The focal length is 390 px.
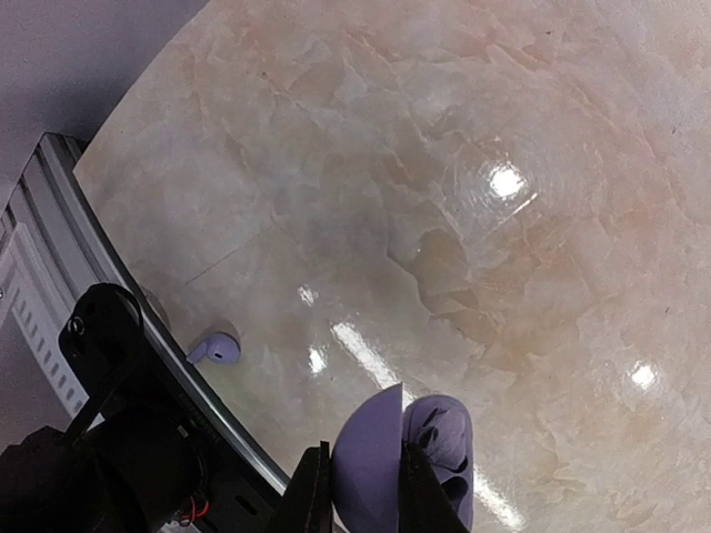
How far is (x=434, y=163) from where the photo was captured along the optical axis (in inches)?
6.28

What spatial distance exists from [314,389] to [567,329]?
120mm

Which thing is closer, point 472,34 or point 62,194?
point 472,34

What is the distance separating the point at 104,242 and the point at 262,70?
0.134 m

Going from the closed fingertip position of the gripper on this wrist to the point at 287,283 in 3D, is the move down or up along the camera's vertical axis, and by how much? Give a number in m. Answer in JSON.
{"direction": "up", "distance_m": 0.043}

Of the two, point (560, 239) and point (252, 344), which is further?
point (252, 344)

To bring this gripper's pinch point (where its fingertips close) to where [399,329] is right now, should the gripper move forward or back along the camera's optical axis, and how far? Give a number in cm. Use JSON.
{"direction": "forward", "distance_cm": 7.7}

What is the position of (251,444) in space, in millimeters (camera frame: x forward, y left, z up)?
(194, 57, -97)

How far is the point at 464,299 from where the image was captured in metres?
0.164

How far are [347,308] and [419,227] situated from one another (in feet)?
0.157

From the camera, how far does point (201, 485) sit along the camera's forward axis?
193 millimetres

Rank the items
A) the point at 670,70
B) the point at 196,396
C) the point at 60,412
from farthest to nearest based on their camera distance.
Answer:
the point at 60,412, the point at 196,396, the point at 670,70

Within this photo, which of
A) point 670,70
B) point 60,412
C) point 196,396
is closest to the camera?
point 670,70

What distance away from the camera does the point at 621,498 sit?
158 millimetres

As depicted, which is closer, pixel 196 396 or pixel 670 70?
pixel 670 70

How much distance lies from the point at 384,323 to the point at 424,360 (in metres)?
0.025

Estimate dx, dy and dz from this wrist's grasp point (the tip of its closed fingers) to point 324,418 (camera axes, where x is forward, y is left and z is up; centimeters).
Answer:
(8.9, 1.7, -2.3)

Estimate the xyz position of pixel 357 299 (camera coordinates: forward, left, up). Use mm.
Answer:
(173, 0, -14)

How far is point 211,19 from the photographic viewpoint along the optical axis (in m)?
0.170

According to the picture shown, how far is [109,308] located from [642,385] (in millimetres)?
285

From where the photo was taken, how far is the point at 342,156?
167 millimetres

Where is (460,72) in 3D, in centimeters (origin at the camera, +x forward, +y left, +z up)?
(15.2, -4.5, 8.4)

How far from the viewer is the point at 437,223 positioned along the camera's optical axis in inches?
6.39

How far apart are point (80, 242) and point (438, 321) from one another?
21.4 cm

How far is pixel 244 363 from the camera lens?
18.8 centimetres

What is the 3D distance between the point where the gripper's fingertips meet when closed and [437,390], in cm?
8.4

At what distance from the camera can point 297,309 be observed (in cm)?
17.9
